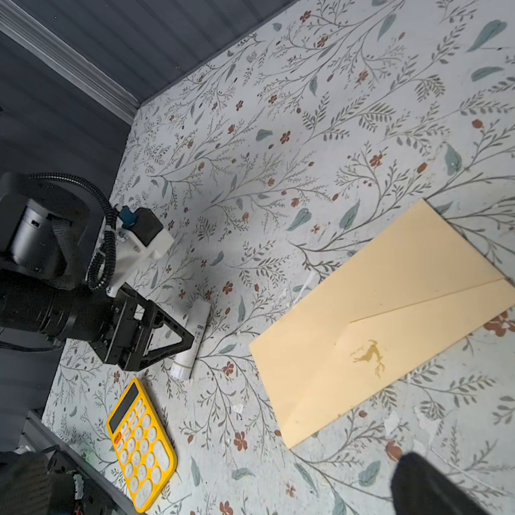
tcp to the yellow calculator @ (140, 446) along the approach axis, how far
25.2cm
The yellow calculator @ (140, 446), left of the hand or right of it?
left
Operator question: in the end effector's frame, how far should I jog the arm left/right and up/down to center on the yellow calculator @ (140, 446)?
left by 10.0cm, down by 31.0cm
